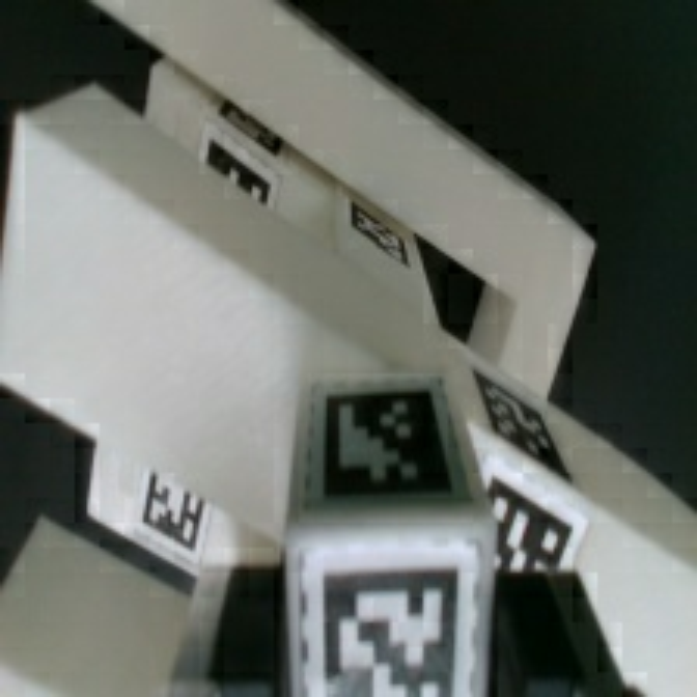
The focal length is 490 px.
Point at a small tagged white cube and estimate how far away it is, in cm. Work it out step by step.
Location: (390, 542)
Endpoints: (287, 536), (493, 536)
Span in pixels = 493 - 287 = 206 px
True span ≈ 2.8 cm
Distance from the camera = focal length · true span / span in pixels = 490 · 2.8 / 206 = 6.7 cm
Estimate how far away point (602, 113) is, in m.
0.184
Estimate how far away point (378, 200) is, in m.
0.164
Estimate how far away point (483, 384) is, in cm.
12.3
